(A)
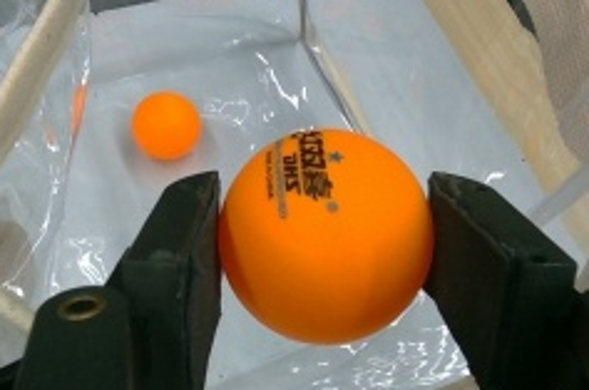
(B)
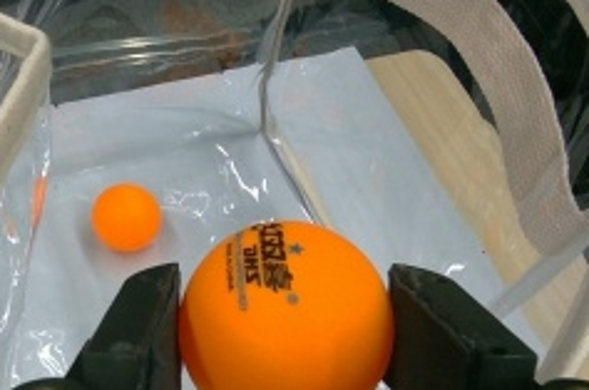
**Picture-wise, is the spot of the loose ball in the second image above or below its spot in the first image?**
below

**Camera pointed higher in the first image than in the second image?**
no

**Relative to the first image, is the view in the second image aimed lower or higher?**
higher

